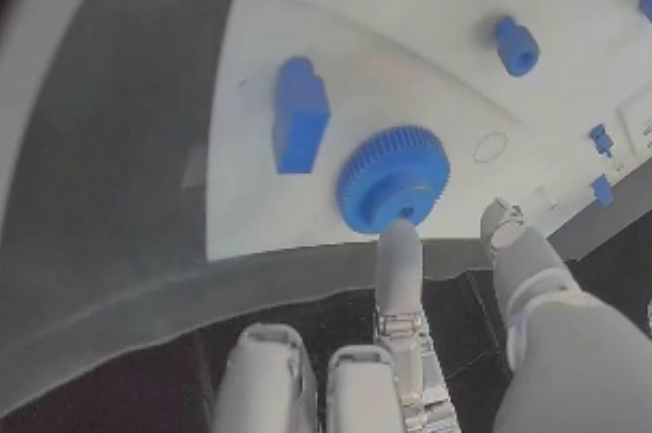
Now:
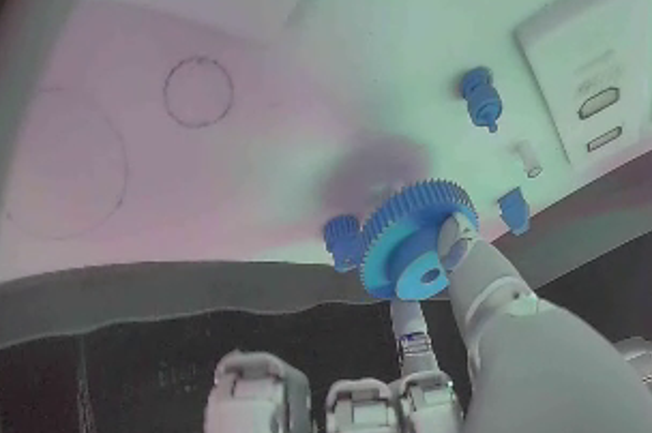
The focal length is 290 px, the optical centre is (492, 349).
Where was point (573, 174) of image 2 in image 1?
[638, 160]
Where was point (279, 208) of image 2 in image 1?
[487, 203]
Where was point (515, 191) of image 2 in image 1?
[602, 177]
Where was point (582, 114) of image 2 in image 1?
[645, 132]
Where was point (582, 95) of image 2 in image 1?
[646, 125]
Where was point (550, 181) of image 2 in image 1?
[625, 168]
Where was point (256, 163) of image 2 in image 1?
[492, 179]
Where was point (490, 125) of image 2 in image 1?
[608, 154]
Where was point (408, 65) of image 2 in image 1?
[572, 130]
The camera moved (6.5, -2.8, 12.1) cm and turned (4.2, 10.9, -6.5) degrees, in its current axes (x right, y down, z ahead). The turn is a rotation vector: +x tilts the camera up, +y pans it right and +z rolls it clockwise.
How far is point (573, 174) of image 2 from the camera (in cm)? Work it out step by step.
Same point in image 1: (638, 160)
Lens distortion: too large to triangulate
Depth ≈ 21.5 cm
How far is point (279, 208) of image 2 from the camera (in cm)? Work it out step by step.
Same point in image 1: (487, 203)
Lens distortion: too large to triangulate
Depth ≈ 11.3 cm
